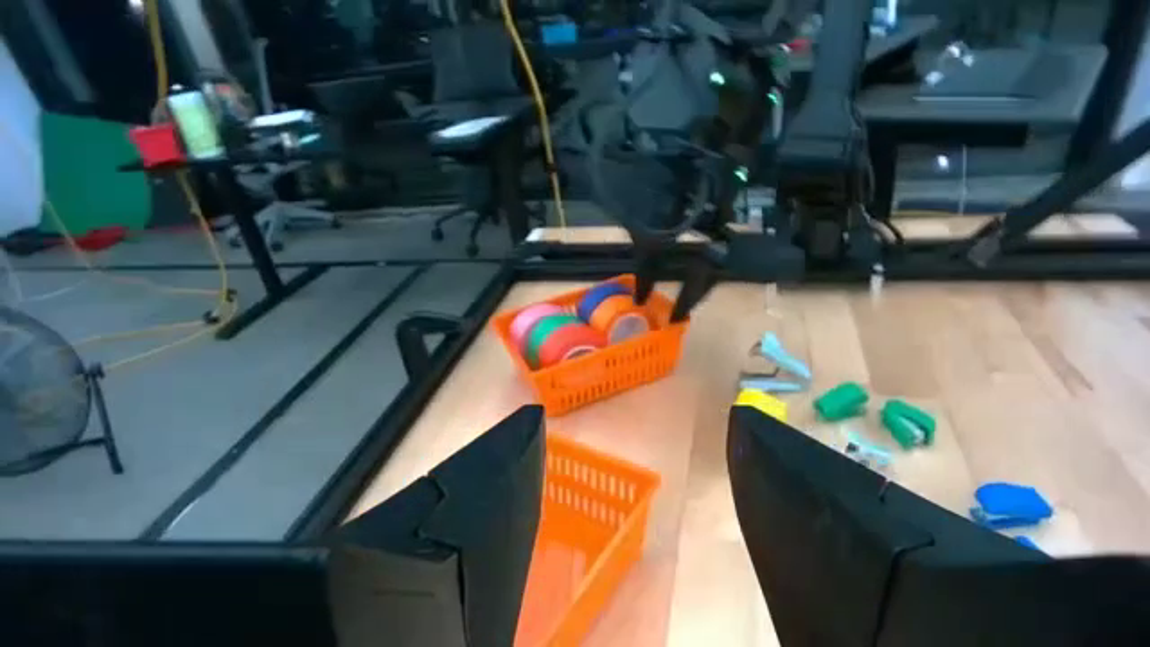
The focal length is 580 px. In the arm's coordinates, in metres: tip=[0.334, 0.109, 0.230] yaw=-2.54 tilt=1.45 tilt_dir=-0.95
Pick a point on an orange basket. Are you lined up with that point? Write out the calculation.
Orange basket: pixel (597, 487)
Spot straight below the gripper: below the image
Error right in the image: about -0.023 m
Error up in the image: about 0.200 m
Image right, in the arm's axes = (cos(yaw), sin(yaw)) = (cos(-2.54), sin(-2.54)) = (-0.824, -0.566)
Image up, in the arm's axes = (-sin(yaw), cos(yaw)) = (0.566, -0.824)
Move = error right * image right + error up * image up = -0.023 * (-0.824, -0.566) + 0.200 * (0.566, -0.824) = (0.132, -0.152) m
Goal = tip + move = (0.334, 0.109) + (0.132, -0.152) = (0.466, -0.043) m
Distance to move = sqrt(0.132^2 + (-0.152)^2) = 0.201 m
Lined up (within 0.02 m)? 0.201 >= 0.02, so no
